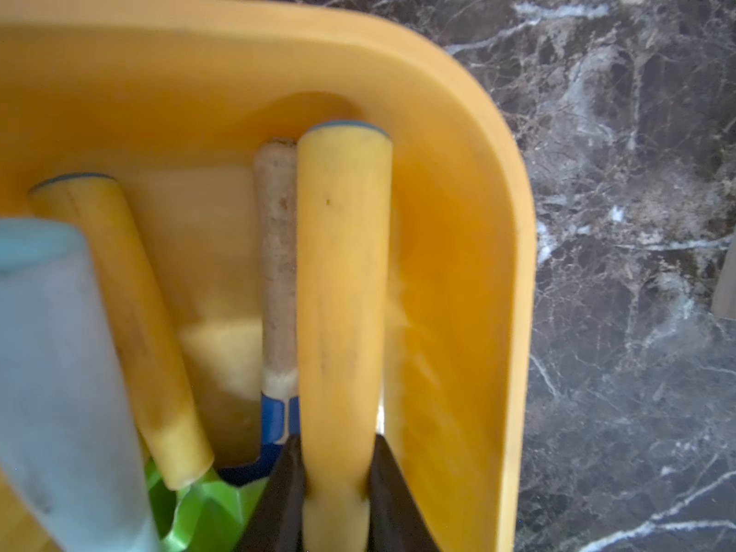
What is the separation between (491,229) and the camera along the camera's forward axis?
0.084 m

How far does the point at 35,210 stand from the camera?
8.3 cm

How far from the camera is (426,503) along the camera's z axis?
130mm

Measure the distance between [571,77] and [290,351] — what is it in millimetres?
168

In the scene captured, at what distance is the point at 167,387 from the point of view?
3.96 inches

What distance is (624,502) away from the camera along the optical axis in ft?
0.702

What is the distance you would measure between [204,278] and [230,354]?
3.2 centimetres

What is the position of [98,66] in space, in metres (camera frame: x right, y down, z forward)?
(-0.056, -0.041, 0.058)

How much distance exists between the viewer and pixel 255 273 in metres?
0.122

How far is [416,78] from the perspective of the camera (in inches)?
2.63

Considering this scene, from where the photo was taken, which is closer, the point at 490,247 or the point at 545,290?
the point at 490,247

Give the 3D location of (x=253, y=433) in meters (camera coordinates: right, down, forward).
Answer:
(-0.051, 0.065, 0.132)

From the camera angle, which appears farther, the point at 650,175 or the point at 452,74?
the point at 650,175

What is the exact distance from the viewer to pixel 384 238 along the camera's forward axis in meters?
0.071

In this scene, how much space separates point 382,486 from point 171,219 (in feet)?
0.355

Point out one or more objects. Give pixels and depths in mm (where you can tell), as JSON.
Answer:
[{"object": "shovel", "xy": [342, 286]}, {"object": "thinner beige handle", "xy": [278, 248], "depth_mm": 103}, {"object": "storage box", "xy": [503, 200], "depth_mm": 77}]

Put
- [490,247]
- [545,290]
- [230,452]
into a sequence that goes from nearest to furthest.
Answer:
[490,247]
[230,452]
[545,290]

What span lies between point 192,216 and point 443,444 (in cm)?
12.3
